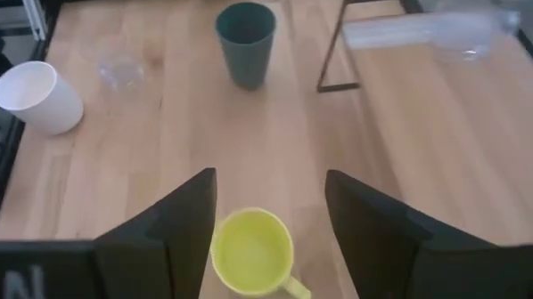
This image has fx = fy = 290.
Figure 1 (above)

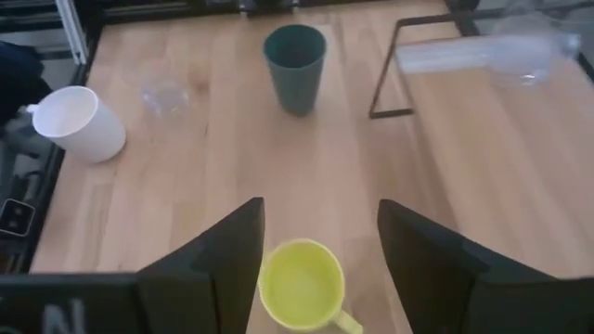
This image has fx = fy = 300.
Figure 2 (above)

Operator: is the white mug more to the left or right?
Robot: left
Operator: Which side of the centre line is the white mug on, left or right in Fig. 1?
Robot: left
